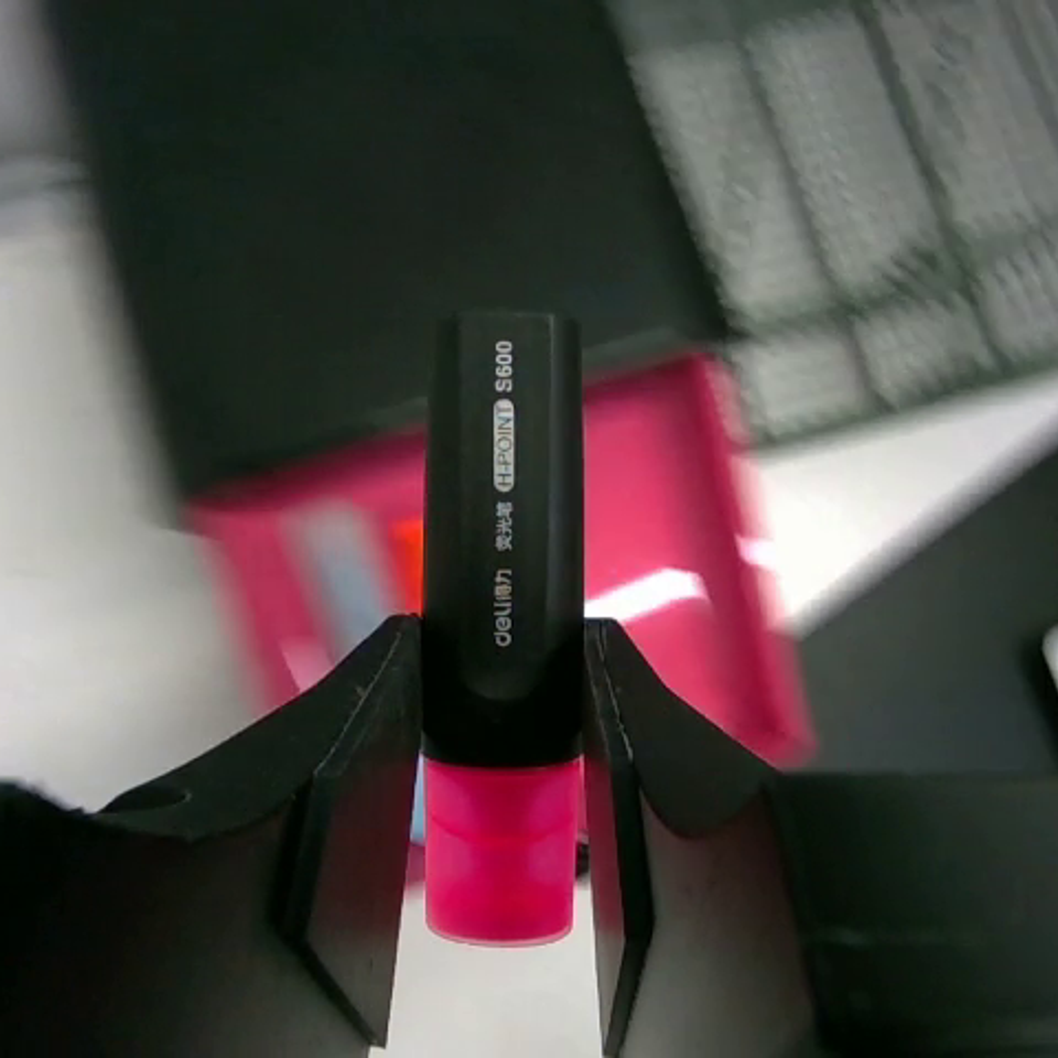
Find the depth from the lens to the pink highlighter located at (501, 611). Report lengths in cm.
It's roughly 13.1 centimetres from the lens.
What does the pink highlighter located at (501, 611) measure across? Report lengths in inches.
1.0 inches or so.
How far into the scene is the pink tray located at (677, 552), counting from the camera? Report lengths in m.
Somewhere near 0.312 metres.
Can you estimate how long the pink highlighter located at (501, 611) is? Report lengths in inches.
Maybe 3.9 inches.
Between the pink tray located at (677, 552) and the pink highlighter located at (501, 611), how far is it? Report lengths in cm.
Somewhere around 19.0 centimetres.
